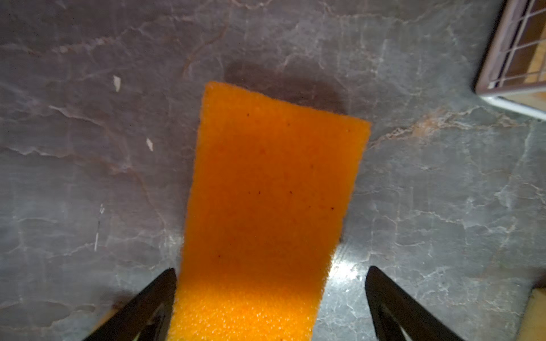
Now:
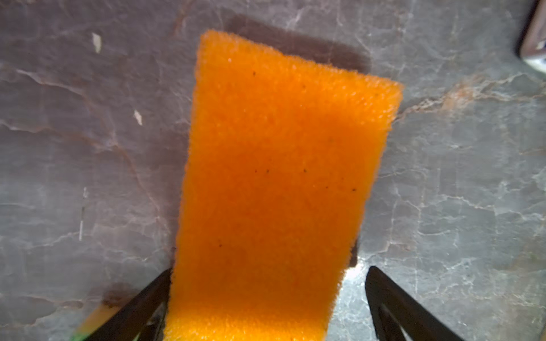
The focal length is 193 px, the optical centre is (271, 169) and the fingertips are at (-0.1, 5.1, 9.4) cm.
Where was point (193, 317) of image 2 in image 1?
[194, 319]
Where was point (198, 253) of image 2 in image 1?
[200, 262]
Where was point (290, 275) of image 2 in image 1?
[278, 282]
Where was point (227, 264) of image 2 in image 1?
[224, 271]
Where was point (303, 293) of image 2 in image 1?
[291, 298]
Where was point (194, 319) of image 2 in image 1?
[195, 320]
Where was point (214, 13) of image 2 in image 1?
[215, 59]
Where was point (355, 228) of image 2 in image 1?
[334, 241]
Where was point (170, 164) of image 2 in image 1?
[176, 184]
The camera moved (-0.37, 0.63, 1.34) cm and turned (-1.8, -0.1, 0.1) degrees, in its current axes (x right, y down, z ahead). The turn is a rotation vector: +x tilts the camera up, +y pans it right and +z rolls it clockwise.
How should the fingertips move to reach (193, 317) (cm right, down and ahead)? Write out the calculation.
Same point in image 1: (194, 319)
Lens distortion: small
Without the rotation = (194, 319) rotated by (1.8, 0.1, -0.1) degrees = (196, 310)
Disparity in y = 310 - 317 = -7 px, too small to triangulate
Depth by eye: about 7.9 cm
Right of the camera: about -3.2 cm
Down from the camera: about 5.7 cm
From the fingertips = (right, down, depth) - fingertips = (-3.2, 5.7, 7.9) - (-0.1, 5.1, 9.4) = (-3.1, 0.6, -1.5) cm
Between the fingers? maybe
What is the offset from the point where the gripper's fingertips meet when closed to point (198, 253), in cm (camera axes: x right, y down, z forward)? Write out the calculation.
Same point in image 1: (200, 262)
Lens distortion: small
Without the rotation = (200, 262) rotated by (1.8, 0.1, -0.1) degrees = (202, 255)
Disparity in x = 202 - 198 = 4 px, too small to triangulate
Depth by eye: about 7.4 cm
Right of the camera: about -2.8 cm
Down from the camera: about 3.0 cm
From the fingertips = (right, down, depth) - fingertips = (-2.8, 3.0, 7.4) - (-0.1, 5.1, 9.4) = (-2.7, -2.1, -2.0) cm
Between the fingers? no
